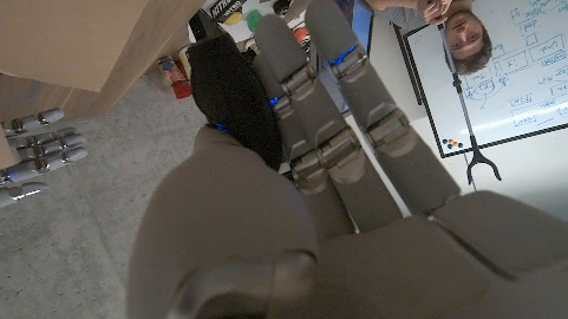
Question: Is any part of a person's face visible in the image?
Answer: Yes, at the upper right.

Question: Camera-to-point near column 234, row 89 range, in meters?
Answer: 0.10m

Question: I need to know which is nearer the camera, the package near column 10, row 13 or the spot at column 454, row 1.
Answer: the package near column 10, row 13

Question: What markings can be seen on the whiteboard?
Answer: The whiteboard bears handwriting and hand-drawn boxes in blue.

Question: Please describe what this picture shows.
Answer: A grey robotic hand fills the foreground above a grey floor, with a second robotic hand at the left edge and a person holding a grabber tool in front of a whiteboard at the upper right.

